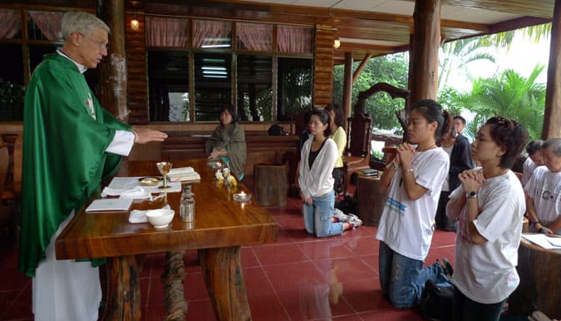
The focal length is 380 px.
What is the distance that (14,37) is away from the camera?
738cm

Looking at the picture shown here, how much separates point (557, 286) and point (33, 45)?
346 inches

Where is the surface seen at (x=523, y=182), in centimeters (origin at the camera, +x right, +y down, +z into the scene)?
(277, 25, 437)

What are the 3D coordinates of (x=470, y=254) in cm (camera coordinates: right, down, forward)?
(107, 53, 215)

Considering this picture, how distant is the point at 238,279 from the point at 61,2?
730 cm

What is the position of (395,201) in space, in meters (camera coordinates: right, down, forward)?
(0.88, 0.32, 2.94)

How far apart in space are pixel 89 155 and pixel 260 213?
3.52ft

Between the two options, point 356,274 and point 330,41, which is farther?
point 330,41

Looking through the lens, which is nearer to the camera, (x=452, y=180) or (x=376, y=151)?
(x=452, y=180)

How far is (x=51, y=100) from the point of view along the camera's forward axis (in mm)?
2243

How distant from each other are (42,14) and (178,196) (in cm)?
712

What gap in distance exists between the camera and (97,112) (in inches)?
114

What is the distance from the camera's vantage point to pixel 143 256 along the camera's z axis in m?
3.09

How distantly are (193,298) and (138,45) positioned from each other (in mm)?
6225

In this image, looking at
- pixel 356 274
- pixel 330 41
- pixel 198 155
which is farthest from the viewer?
pixel 330 41

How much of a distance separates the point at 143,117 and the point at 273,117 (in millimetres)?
2878

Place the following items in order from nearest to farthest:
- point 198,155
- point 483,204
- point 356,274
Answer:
point 483,204 → point 356,274 → point 198,155

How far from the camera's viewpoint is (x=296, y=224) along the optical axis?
5.02m

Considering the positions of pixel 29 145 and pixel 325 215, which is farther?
pixel 325 215

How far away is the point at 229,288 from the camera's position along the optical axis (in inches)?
86.6

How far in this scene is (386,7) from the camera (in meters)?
8.21

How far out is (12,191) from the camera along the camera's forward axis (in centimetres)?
411

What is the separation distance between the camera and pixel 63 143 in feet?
7.23
